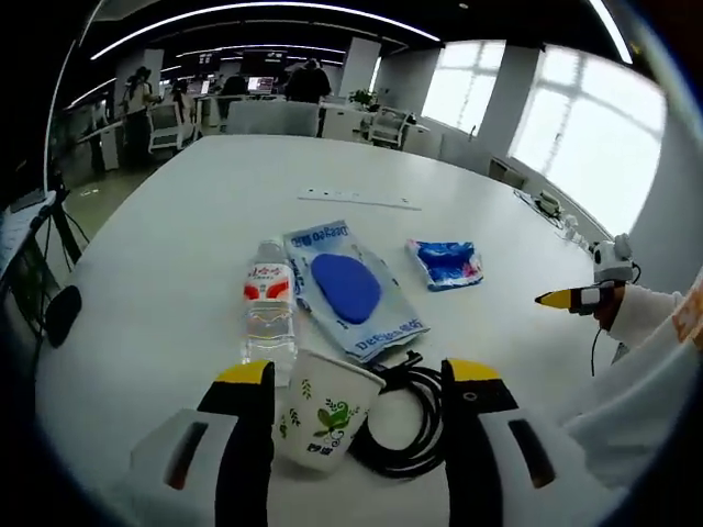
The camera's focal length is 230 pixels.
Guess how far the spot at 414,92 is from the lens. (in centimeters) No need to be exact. 381 cm
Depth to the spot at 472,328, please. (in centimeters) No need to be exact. 29 cm
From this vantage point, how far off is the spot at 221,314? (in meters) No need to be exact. 0.22 m
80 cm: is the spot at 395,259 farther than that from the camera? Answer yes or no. no
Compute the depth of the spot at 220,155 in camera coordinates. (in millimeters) 580 mm
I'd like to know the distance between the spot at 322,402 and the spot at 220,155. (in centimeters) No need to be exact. 74 cm
